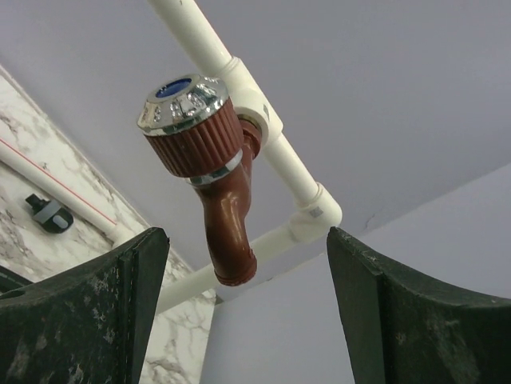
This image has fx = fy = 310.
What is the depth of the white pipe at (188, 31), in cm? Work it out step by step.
True size ~ 2.2 cm
Endpoints: (178, 40), (206, 19)
Size in the image = sqrt((206 - 178)**2 + (40 - 19)**2) = 35 px
Distance from the camera = focal length * true size / size in the image = 310 * 2.2 / 35 = 19.5 cm
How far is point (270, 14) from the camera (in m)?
0.49
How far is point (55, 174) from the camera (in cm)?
53.0
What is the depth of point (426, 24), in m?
0.50
